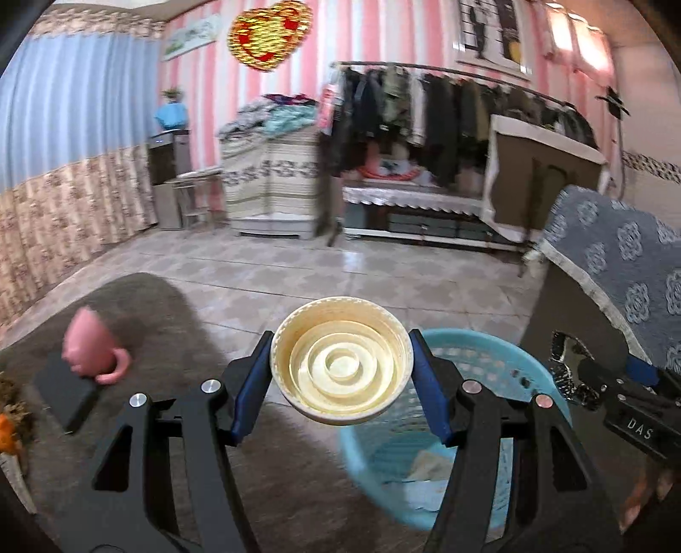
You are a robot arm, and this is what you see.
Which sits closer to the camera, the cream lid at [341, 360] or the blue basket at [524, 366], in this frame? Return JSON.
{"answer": "cream lid"}
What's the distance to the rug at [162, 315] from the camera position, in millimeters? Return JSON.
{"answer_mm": 311}
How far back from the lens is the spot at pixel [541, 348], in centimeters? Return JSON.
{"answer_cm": 62.5}
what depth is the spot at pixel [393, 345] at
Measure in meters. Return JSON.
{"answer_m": 0.114}
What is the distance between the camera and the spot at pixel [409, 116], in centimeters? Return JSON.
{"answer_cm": 143.5}
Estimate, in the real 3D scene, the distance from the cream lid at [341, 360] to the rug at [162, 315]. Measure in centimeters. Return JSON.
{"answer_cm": 32.8}
